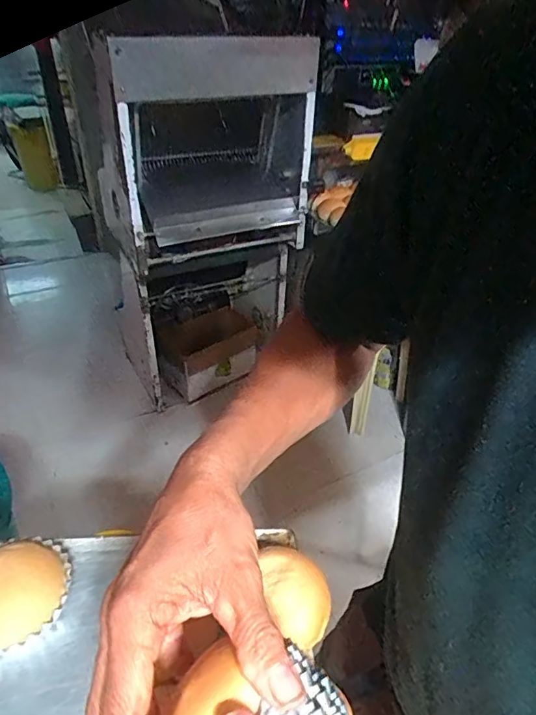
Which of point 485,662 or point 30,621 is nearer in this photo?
point 485,662

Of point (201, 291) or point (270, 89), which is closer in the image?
point (270, 89)

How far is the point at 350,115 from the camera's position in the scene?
142.0 cm

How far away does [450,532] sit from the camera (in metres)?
0.26

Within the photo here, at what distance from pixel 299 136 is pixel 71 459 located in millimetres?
1251

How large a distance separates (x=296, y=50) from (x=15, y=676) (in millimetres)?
1329

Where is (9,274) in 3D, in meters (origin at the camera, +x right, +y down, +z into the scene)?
(-1.268, -0.407, 2.372)

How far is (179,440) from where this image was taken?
1704 millimetres

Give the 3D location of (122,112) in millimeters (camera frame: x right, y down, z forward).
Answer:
(-330, -556, 1098)

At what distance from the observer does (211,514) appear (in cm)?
25.8

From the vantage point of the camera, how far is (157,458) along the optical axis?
1615 mm

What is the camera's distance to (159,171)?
133.9 centimetres

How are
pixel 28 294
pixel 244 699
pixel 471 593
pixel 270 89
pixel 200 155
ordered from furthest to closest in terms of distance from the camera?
pixel 28 294 > pixel 200 155 > pixel 270 89 > pixel 471 593 > pixel 244 699

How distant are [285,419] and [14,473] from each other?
149.8cm

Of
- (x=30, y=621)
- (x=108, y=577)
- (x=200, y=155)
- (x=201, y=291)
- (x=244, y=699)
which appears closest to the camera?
(x=244, y=699)

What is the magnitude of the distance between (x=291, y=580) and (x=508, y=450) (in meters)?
0.25

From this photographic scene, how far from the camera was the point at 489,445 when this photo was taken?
225 millimetres

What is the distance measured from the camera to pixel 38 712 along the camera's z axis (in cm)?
36.7

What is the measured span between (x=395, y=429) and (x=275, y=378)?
4.208 ft

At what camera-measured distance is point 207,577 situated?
240 mm

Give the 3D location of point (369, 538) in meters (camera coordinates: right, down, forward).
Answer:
(0.302, 0.539, 1.445)

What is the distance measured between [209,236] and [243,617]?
1267mm
